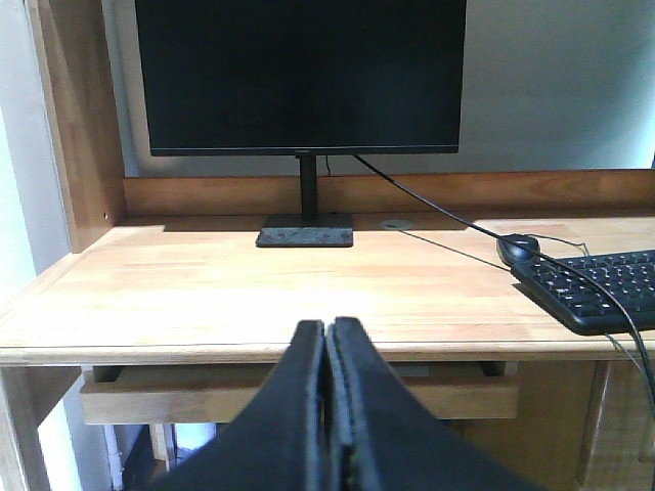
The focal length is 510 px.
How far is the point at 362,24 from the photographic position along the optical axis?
0.820 meters

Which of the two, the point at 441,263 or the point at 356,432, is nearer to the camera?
the point at 356,432

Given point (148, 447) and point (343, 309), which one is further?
point (148, 447)

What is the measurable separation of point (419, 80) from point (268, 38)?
0.255m

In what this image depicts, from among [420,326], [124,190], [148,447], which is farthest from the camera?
[148,447]

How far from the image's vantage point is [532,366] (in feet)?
2.059

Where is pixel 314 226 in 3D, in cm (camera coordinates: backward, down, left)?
(-97.3, -0.3, 2.7)

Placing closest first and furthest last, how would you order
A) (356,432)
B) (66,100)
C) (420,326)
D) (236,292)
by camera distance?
(356,432)
(420,326)
(236,292)
(66,100)

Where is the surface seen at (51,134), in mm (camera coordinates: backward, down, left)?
(-804, -147, 434)

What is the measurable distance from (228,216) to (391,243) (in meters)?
0.365

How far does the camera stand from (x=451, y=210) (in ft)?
3.523

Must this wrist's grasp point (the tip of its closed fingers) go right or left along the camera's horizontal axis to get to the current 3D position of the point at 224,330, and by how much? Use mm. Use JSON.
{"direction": "left", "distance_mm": 126}

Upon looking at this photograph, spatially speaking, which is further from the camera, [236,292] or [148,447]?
[148,447]

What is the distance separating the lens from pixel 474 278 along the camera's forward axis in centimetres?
75.1

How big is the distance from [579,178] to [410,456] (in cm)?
113.1

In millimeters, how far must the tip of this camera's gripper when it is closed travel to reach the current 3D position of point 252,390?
532

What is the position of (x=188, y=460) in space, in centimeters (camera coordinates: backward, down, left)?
(-6.4, 2.9, 1.7)

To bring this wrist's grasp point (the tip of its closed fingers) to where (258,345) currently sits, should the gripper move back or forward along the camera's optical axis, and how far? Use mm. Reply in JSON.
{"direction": "forward", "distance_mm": 470}

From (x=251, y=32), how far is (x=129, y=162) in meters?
0.421

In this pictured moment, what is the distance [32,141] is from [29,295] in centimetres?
27.1

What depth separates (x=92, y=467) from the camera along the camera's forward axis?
1.075 m

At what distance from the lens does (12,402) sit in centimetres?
63.9

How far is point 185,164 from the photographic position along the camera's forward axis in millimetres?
1080

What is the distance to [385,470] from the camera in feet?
0.199

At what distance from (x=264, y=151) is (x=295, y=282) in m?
0.266

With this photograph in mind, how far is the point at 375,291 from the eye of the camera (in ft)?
2.358

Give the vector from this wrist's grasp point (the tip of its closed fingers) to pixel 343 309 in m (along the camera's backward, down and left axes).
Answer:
(-0.548, 0.077, -0.019)
